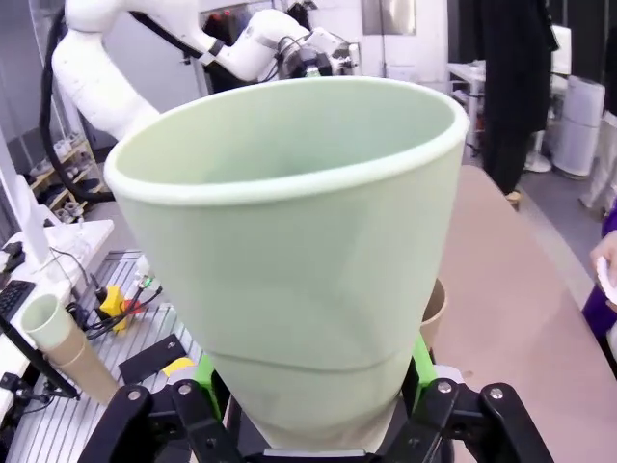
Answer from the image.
> Need depth of point 447,283 from the camera.
0.54 metres
> Need depth of point 182,83 from the camera.
3.54 metres
> Need depth of point 270,173 from the camera.
0.12 metres
